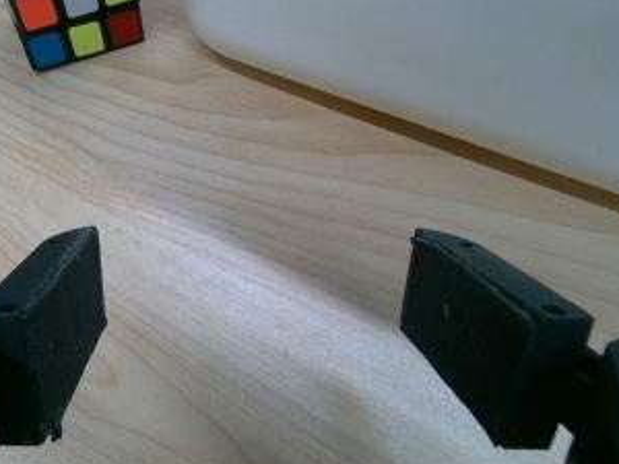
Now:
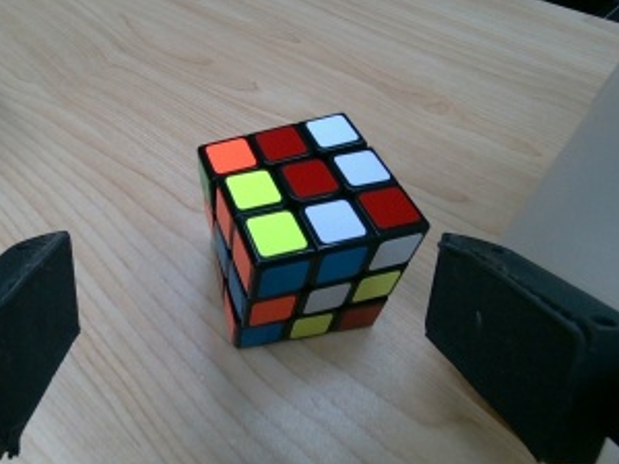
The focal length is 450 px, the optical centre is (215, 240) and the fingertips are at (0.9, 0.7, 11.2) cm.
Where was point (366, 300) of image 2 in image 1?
[118, 3]
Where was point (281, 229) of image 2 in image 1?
out of view
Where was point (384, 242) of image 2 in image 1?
out of view
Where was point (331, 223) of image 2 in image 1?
out of view
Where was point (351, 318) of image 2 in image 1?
[119, 32]
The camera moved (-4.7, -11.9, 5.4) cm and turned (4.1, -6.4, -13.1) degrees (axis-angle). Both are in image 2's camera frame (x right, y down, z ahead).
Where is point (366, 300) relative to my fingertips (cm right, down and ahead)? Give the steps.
Same point in image 1: (118, 3)
Lens distortion: small
Corrected for the turn = (118, 3) rotated by (-4.1, 6.4, 13.1) degrees = (221, 35)
Disparity in y = 35 - 300 = -265 px
Pixels from centre = 35 - 240 = -205 px
Depth = (focal length · move down - pixels from centre · move ahead) / disparity = (450 · (-11.9) - (-205) · 5.4) / (-265) = (-5355 - (-1107)) / (-265) = -4248 / (-265) = 16.0 cm
Right of the camera = (x - centre x) · depth / focal length = (366 - 215) · 16.0 / 450 = 5.4 cm
Down from the camera = (y - centre y) · depth / focal length = (300 - 240) · 16.0 / 450 = 2.1 cm
From the fingertips = (right, down, depth) - fingertips = (5.4, 2.1, 16.0) - (0.9, 0.7, 11.2) = (4.5, 1.4, 4.8) cm
Would the fingertips close on that exact spot? no
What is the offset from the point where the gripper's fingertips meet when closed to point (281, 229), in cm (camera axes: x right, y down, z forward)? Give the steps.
Same point in image 1: out of view, so can't triangulate
Estimated depth ≈ 13.0 cm
Right of the camera = (x - centre x) · depth / focal length = (281 - 215) · 13.0 / 450 = 1.9 cm
Down from the camera = (y - centre y) · depth / focal length = (229 - 240) · 13.0 / 450 = -0.3 cm
From the fingertips = (right, down, depth) - fingertips = (1.9, -0.3, 13.0) - (0.9, 0.7, 11.2) = (1.0, -1.0, 1.8) cm
Would the fingertips close on that exact spot? no
